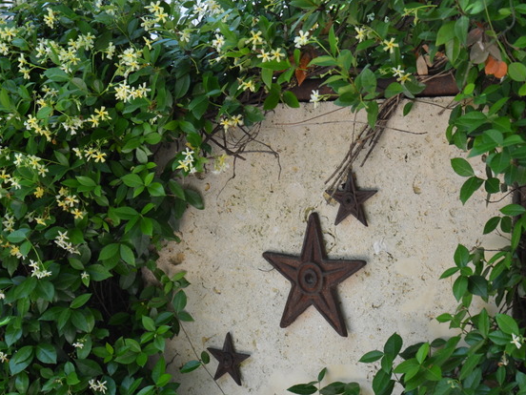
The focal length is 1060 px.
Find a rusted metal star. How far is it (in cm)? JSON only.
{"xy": [313, 278], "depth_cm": 167.2}
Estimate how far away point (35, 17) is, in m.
1.733
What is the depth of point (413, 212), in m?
1.605
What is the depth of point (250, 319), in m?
1.754
